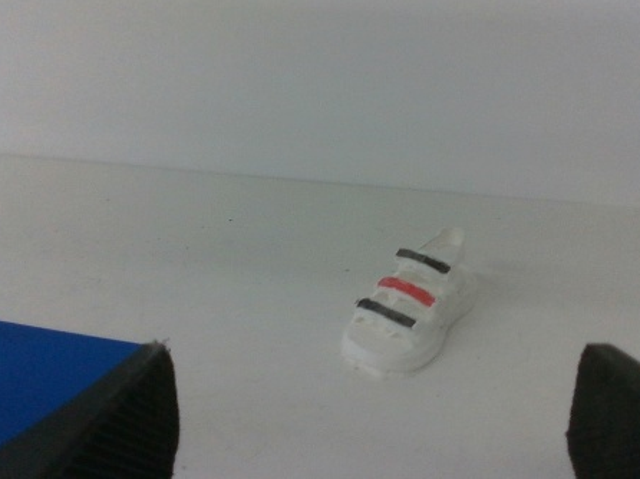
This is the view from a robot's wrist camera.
Query: right of the claw: the shoe? Reply YES or NO.
Result: YES
Query: Moving forward 10 cm along where it's aimed, does the hand stay short of the shoe? Reply YES or NO.
Result: YES
